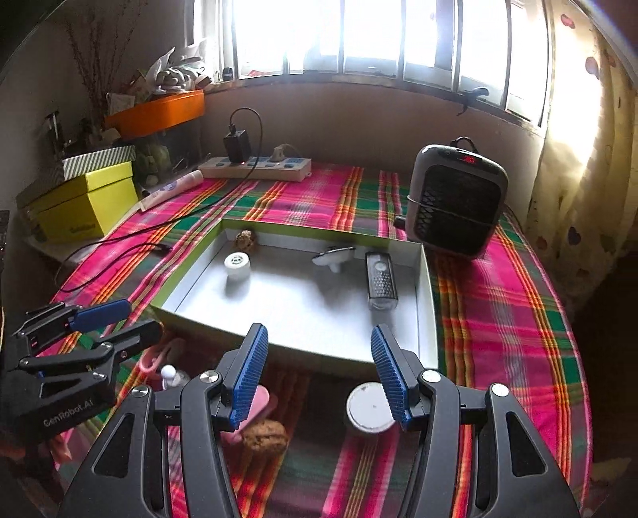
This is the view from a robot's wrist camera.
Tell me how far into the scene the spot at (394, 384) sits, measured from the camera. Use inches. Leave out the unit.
3.1

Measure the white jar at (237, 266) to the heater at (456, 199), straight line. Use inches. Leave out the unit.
9.8

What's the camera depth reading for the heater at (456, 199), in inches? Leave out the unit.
9.3

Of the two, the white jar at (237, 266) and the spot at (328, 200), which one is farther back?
spot at (328, 200)

